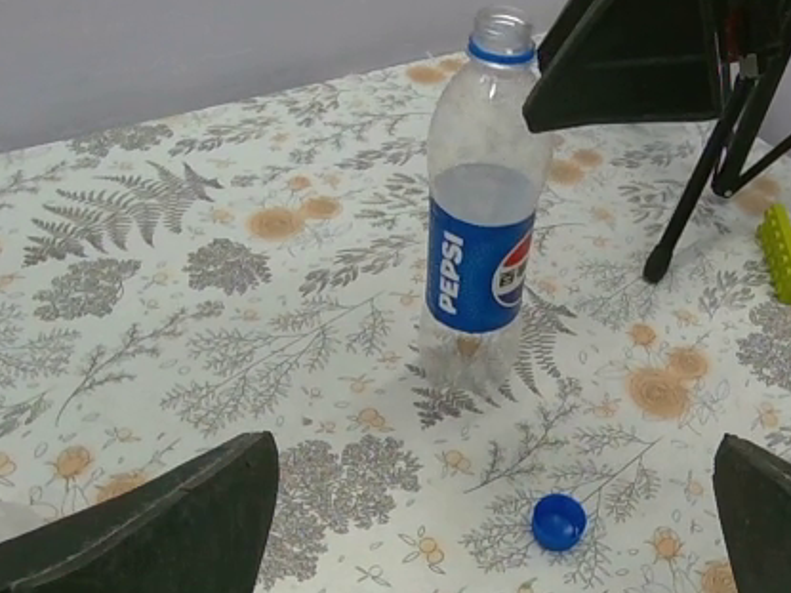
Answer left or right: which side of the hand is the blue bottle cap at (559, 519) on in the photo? right
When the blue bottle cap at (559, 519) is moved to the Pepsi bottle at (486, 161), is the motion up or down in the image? up
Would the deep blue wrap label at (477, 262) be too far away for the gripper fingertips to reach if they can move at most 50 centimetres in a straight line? no
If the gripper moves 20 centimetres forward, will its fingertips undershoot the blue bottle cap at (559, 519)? no
